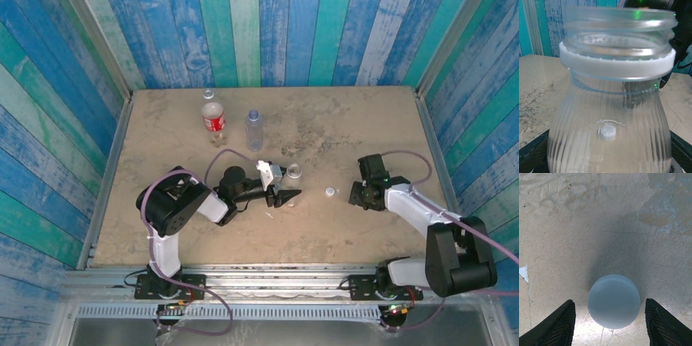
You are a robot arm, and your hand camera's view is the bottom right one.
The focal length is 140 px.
1. Does the point at x=551, y=337 or the bench at x=565, y=216 sit farther from the camera?
A: the bench at x=565, y=216
B: the point at x=551, y=337
A
2. How far from the camera would you say the point at x=664, y=235 is?
A: 23 mm
B: 106 mm
C: 49 mm
D: 229 mm
B
3. What's the distance to the pale round cap at x=613, y=301 from the camera position?
A: 169 mm
B: 33 mm
C: 57 mm
D: 98 mm
D
4. From this vantage point, how far off is the point at x=655, y=243?
A: 173 mm
B: 108 mm
B
5. Depth reading at the point at x=630, y=314?
A: 49 mm
B: 98 mm
B
6. What depth would a depth sensor at the camera report for the point at x=670, y=240?
A: 106 mm
B: 24 mm
C: 50 mm
A
7. Estimate the camera's range to the point at x=595, y=248.
A: 112 mm
B: 58 mm
A
